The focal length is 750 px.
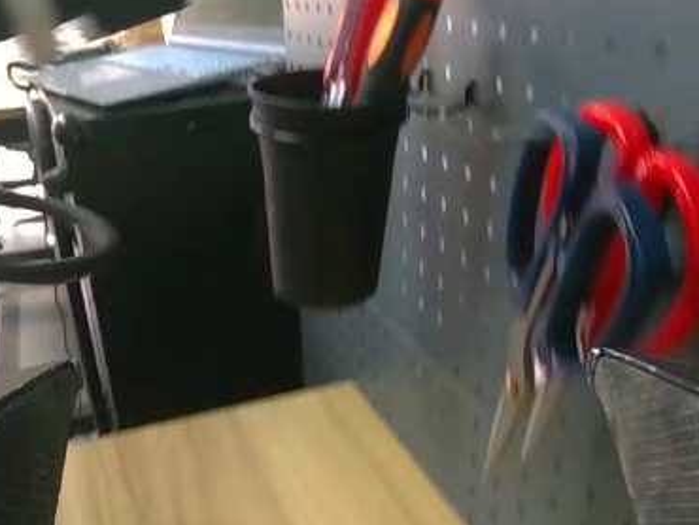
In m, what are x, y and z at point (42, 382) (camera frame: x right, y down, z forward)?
(-0.038, 0.015, 0.087)

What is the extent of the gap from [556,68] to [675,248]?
0.099 metres

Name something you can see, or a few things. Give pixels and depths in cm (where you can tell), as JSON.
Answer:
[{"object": "red pen", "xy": [348, 36], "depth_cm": 38.7}, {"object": "black cup", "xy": [325, 186]}]

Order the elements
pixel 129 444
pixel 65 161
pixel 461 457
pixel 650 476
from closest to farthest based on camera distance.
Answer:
pixel 650 476
pixel 461 457
pixel 129 444
pixel 65 161

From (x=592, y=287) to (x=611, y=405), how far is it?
16.4 cm

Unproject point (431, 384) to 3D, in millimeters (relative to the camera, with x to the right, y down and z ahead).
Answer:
(52, 78, 479)

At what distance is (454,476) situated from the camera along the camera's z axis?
0.463 metres

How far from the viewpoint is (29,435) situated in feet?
0.266

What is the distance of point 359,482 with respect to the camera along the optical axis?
0.501 metres

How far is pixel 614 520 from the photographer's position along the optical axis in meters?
0.324

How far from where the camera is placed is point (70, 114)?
0.704 metres

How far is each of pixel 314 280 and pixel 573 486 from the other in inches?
6.39

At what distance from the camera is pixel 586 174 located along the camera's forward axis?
0.869 feet

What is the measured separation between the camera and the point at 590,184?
26.7 centimetres

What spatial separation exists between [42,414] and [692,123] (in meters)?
0.229

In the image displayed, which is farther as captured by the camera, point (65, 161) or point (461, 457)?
point (65, 161)

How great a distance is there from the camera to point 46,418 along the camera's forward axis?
87mm

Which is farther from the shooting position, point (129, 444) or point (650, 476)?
point (129, 444)
